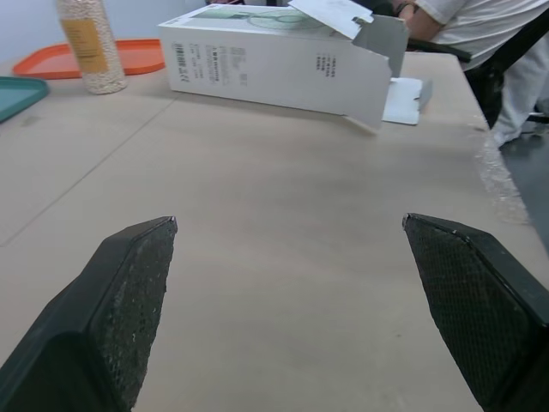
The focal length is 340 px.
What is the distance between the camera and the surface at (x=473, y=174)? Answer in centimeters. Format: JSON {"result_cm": 32.4}
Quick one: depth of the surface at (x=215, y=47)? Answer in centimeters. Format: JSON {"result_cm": 40.3}
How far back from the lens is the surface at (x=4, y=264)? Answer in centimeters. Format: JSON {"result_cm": 23.2}
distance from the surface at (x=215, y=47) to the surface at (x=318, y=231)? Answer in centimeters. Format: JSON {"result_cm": 27.5}
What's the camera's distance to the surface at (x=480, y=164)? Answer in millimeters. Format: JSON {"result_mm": 338}
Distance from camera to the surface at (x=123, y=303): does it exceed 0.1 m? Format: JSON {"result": false}
